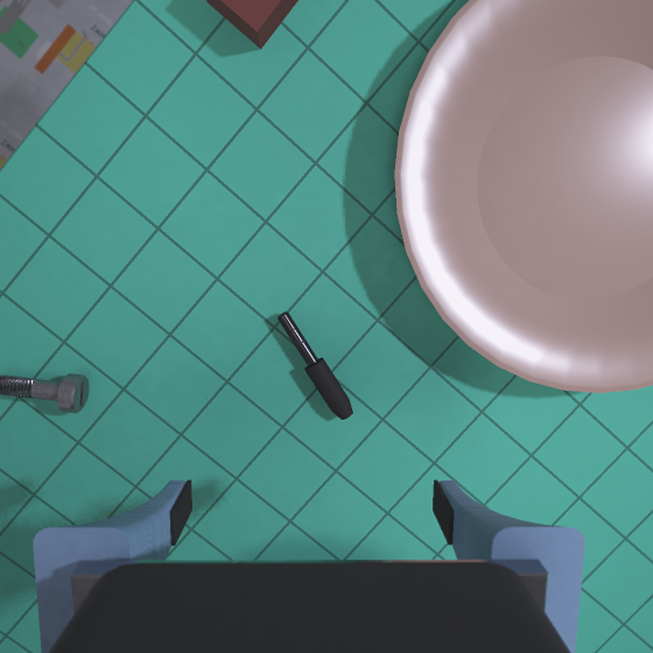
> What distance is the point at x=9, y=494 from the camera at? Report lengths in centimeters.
I'd say 26.0 cm.
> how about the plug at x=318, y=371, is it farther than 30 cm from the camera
No.
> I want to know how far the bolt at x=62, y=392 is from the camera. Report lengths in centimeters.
The bolt at x=62, y=392 sits about 23.5 cm away.
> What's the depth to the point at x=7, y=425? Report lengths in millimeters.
It's roughly 255 mm from the lens.
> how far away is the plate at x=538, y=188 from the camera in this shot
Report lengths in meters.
Its depth is about 0.245 m.
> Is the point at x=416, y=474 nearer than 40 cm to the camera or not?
Yes.
